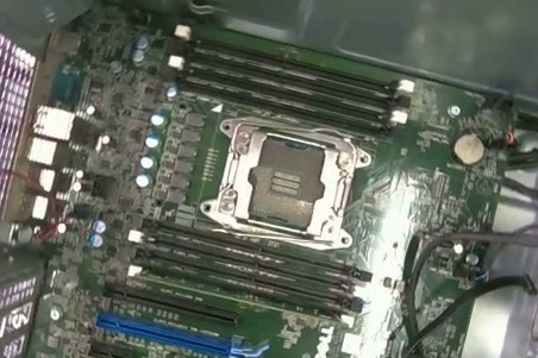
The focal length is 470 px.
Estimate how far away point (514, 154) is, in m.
0.331
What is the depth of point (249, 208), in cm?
31.7
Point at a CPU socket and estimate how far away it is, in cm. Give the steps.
Position in the image: (288, 175)
Edge pixels: (224, 171), (348, 195)
Apparent span = sqrt((348 - 224)^2 + (195 - 171)^2) = 126 px
Real span ≈ 8.5 cm
Depth = focal length * real span / apparent span = 470 * 8.5 / 126 = 31.7 cm
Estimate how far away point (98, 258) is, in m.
0.320
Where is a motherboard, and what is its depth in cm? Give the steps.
Position in the image: (241, 184)
Edge pixels: (19, 227), (400, 312)
Apparent span = sqrt((400 - 19)^2 + (312 - 227)^2) = 390 px
Real span ≈ 26.1 cm
Depth = focal length * real span / apparent span = 470 * 26.1 / 390 = 31.5 cm
